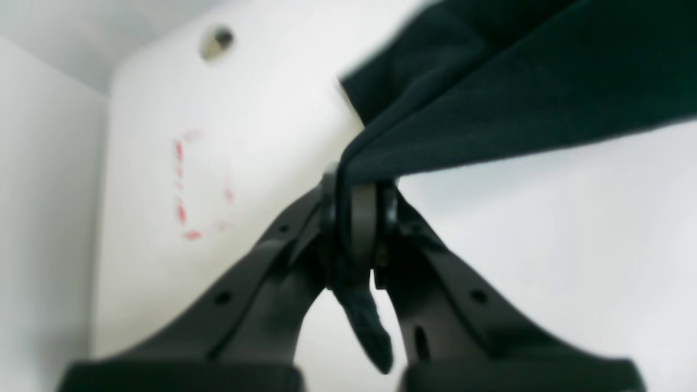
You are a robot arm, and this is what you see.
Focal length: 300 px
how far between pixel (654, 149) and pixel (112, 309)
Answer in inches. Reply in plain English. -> A straight line from pixel (654, 149) to pixel (112, 309) would be 24.5 in long.
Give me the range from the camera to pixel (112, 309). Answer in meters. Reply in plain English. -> The depth of pixel (112, 309) is 0.395 m.
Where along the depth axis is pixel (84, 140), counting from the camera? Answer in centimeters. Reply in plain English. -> Pixel (84, 140) appears at a camera distance of 57.9 cm.
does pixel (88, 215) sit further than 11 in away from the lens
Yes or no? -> yes
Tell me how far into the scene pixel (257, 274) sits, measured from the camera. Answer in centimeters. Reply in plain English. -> Measured from the camera, pixel (257, 274) is 6.9 cm away.
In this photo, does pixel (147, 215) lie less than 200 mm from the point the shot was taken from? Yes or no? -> no
